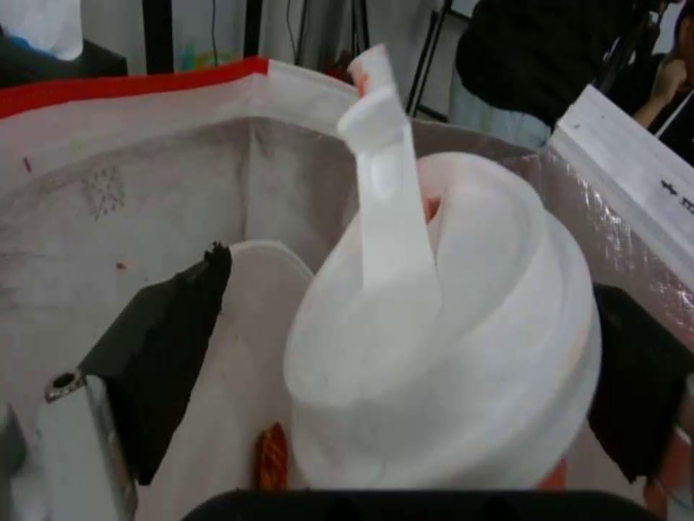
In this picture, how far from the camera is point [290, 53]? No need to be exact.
About 162 cm
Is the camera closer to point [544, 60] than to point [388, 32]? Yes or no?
Yes
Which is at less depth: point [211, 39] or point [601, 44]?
Point [601, 44]
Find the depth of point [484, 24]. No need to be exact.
About 87 cm
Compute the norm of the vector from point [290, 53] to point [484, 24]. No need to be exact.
About 101 cm
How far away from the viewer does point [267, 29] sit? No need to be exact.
About 139 cm
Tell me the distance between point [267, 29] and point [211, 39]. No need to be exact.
About 41 cm
